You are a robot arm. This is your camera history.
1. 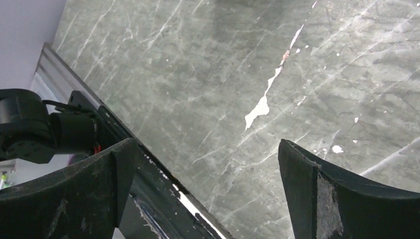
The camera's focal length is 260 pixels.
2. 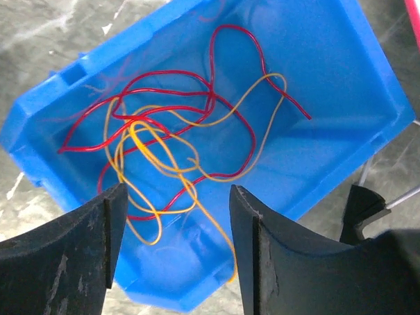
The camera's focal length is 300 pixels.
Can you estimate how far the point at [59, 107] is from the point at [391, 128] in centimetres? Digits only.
21.8
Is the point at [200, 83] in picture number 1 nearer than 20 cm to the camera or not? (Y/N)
N
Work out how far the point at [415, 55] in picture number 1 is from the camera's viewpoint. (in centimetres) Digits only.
18.5
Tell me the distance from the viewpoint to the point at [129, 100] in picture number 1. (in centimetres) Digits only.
38.6
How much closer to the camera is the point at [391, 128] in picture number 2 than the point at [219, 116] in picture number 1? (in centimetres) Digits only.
7.1
